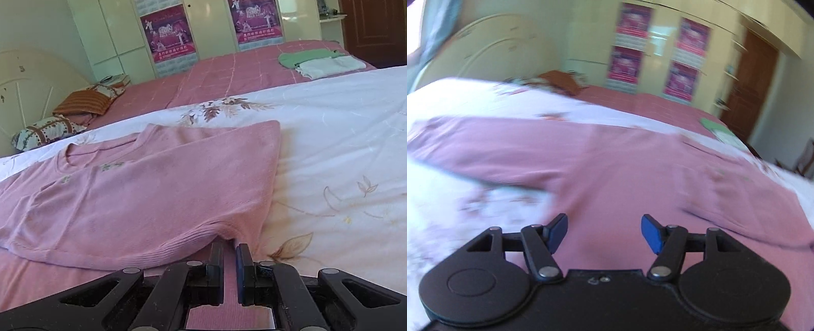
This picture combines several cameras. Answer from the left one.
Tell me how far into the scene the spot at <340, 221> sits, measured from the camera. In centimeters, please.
Approx. 18.7 cm.
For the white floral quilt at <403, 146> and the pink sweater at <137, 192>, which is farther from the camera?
The pink sweater.
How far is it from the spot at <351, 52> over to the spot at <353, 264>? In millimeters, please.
Approx. 2959 mm.
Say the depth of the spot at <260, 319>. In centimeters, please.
Approx. 14.8 cm.
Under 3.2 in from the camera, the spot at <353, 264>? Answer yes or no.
No.
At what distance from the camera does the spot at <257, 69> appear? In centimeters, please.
Approx. 135.7 cm.
